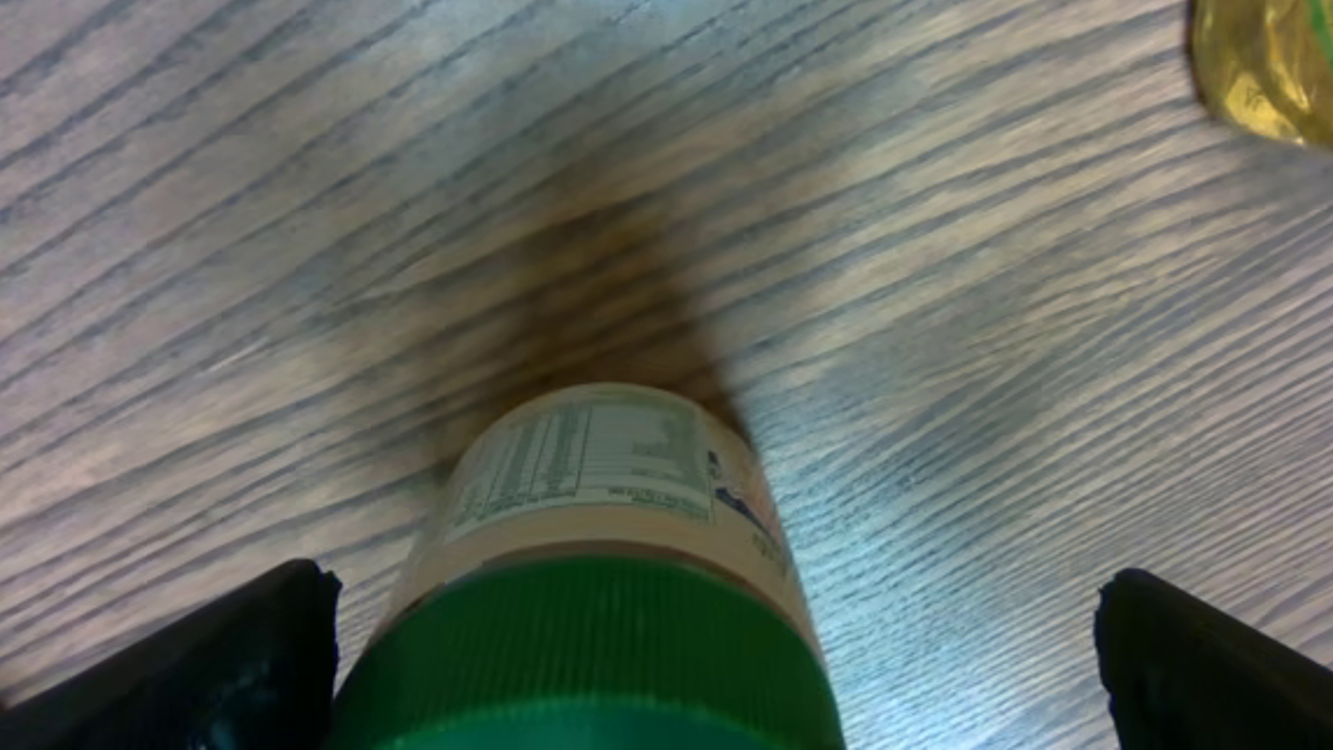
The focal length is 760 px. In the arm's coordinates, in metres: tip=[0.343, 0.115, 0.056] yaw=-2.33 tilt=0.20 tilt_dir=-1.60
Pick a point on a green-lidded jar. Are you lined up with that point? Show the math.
Green-lidded jar: at (595, 625)
Spot straight below the gripper: (735, 603)
Error right in the picture ≈ -0.016 m
Error up in the picture ≈ 0.008 m, ignoring height (the point only appears below the landing spot because of the viewpoint)
Picture right, in the arm's axes = (cos(yaw), sin(yaw)) = (cos(-2.33), sin(-2.33)) = (-0.688, -0.725)
Picture up, in the arm's axes = (-sin(yaw), cos(yaw)) = (0.725, -0.688)
Move = error right * picture right + error up * picture up = -0.016 * (-0.688, -0.725) + 0.008 * (0.725, -0.688) = (0.017, 0.006) m
Target = tip + move = (0.343, 0.115) + (0.017, 0.006) = (0.360, 0.121) m
Length of the move = sqrt(0.017^2 + 0.006^2) = 0.018 m
Lined up (within 0.02 m)? 0.018 < 0.02, so yes
